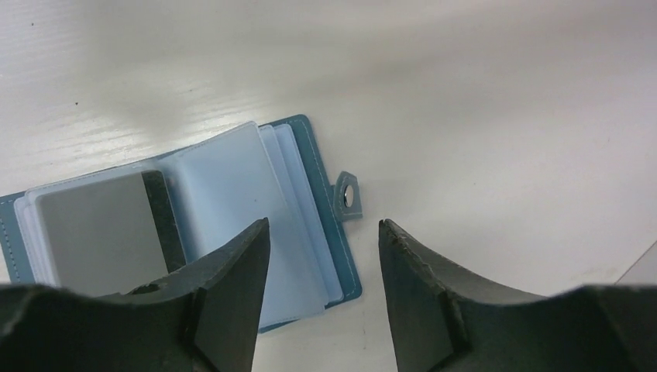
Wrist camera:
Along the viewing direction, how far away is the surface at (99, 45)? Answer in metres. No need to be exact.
0.17 metres
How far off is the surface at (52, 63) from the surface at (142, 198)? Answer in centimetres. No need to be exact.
9 centimetres
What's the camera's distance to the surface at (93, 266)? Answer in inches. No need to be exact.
6 inches
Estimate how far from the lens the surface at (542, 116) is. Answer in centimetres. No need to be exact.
21 centimetres
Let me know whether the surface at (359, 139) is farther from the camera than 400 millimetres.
No
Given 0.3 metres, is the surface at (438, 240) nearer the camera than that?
Yes
